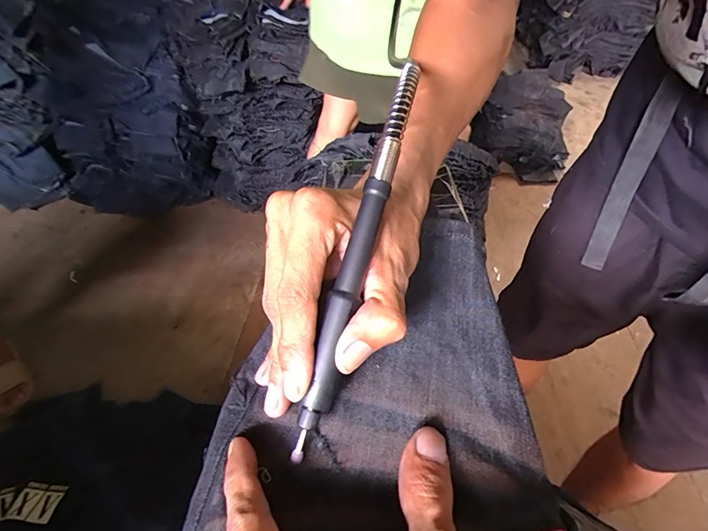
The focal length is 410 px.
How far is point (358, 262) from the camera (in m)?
0.211
